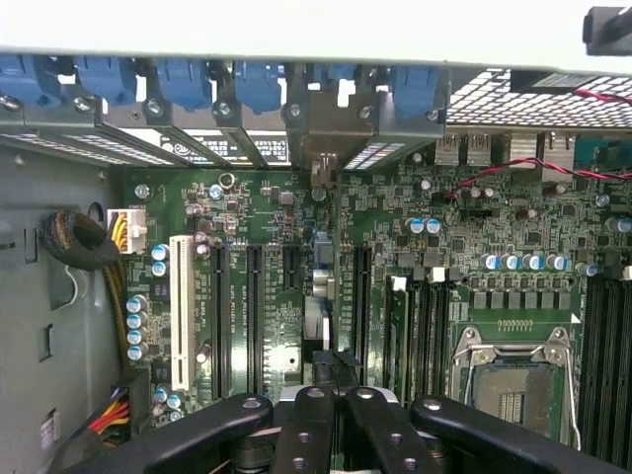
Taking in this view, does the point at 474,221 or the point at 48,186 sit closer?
the point at 48,186

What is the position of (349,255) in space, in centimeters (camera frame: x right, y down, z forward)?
(2.0, 0.8, 22.7)

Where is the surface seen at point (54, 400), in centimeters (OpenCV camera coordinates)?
(-11.6, 7.1, 17.1)

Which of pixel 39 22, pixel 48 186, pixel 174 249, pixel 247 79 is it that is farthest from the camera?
pixel 174 249

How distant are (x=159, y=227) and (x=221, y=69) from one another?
0.14m

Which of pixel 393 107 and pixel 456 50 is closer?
pixel 456 50

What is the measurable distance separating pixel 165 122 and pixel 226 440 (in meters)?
0.09

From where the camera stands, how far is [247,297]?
0.740ft

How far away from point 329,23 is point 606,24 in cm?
5.4

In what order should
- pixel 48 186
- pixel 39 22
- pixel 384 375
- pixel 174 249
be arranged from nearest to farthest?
1. pixel 39 22
2. pixel 48 186
3. pixel 174 249
4. pixel 384 375

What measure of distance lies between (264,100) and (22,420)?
6.16 inches

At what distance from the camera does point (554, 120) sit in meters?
0.18

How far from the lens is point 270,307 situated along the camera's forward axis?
0.744 feet

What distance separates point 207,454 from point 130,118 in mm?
95

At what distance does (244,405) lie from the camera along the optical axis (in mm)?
99

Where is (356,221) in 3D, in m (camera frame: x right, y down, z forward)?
(0.024, -0.012, 0.226)

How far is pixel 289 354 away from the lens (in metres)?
0.23

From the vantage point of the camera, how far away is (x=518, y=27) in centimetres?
7.4

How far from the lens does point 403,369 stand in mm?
231

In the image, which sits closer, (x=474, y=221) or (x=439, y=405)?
(x=439, y=405)

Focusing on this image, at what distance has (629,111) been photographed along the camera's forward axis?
161 mm

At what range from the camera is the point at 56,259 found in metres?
0.16
